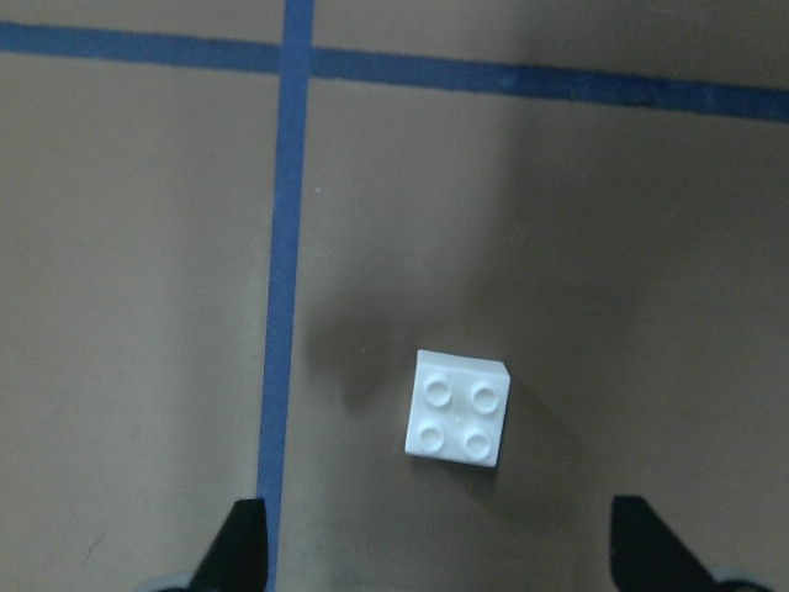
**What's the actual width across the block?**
Around 3.1 centimeters.

